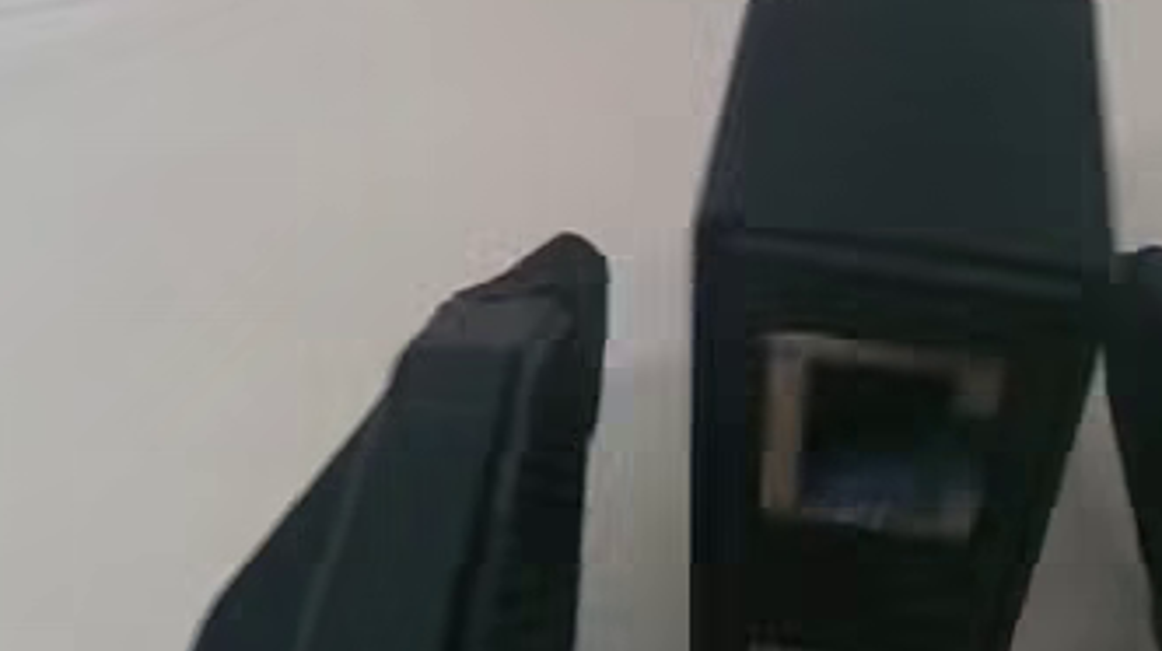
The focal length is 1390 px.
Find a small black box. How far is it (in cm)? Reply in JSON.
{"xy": [908, 141], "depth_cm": 8.0}
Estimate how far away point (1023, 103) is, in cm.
8.4
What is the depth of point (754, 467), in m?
0.078
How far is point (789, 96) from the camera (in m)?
0.084
